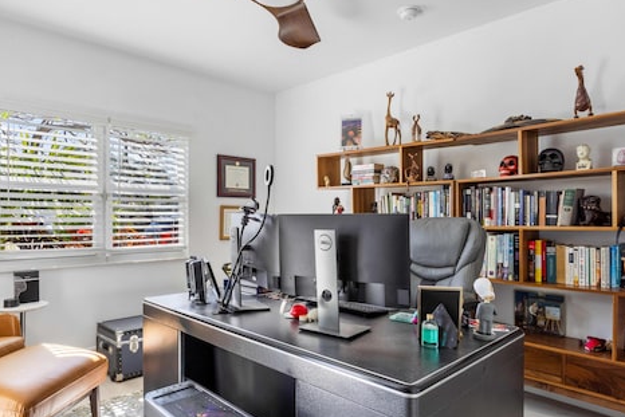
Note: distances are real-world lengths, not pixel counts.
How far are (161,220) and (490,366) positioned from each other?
3135mm

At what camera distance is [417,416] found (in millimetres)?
1120

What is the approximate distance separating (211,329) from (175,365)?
1.48 ft

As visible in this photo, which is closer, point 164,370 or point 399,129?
point 164,370

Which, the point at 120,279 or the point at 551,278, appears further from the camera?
the point at 120,279

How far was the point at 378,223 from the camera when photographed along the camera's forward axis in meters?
1.61

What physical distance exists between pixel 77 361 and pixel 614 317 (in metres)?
2.91

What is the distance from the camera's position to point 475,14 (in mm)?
3058

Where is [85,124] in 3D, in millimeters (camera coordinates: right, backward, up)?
(-1824, -3383, 673)

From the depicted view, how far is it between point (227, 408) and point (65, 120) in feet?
9.00

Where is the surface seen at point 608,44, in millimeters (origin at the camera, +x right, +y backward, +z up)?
(1787, -2680, 986)

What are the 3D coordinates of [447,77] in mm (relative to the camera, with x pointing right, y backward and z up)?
(1056, -3430, 1028)

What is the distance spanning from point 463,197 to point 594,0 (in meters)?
1.42

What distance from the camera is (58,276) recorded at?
318cm

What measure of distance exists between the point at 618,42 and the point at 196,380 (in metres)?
3.11

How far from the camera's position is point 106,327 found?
3143 millimetres

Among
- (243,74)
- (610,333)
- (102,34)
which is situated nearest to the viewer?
(610,333)

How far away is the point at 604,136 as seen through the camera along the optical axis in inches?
106

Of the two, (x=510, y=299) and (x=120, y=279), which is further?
(x=120, y=279)

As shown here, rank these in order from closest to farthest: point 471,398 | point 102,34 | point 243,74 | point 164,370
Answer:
point 471,398 < point 164,370 < point 102,34 < point 243,74

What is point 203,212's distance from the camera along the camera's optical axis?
13.5 feet

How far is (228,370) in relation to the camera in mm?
2174

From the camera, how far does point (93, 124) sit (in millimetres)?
3426
